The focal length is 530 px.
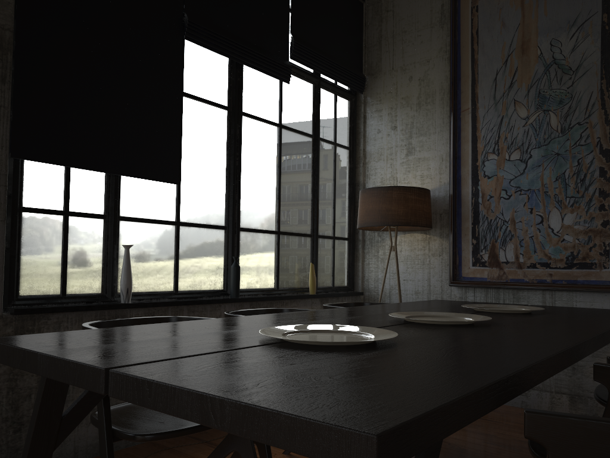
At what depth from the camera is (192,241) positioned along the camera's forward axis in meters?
4.26

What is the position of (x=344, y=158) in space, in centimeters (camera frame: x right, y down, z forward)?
(45, -99, 597)

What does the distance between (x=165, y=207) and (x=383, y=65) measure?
3268mm

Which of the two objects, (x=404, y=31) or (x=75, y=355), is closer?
(x=75, y=355)

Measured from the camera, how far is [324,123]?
5.68 m

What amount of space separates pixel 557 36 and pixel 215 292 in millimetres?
3825

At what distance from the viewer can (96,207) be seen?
362cm

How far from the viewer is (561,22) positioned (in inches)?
188

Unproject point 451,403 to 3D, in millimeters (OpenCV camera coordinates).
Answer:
(302, 323, 1085)

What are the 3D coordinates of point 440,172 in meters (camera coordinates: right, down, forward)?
(1.41, -0.77, 5.51)

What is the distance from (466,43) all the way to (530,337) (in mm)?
4067

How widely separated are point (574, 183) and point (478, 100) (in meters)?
1.25

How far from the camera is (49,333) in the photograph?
202 cm

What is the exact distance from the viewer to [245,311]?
3409mm

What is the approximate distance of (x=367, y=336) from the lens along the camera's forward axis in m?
2.07

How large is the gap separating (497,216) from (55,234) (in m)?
3.84

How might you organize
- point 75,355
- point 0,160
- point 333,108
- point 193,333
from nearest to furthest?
point 75,355, point 193,333, point 0,160, point 333,108

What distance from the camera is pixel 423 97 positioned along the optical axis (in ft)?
18.6

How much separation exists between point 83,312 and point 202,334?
1.72m

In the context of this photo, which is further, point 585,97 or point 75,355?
point 585,97

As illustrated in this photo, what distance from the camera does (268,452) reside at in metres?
2.76

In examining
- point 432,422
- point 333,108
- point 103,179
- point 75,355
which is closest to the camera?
point 432,422

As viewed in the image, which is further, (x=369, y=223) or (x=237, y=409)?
(x=369, y=223)
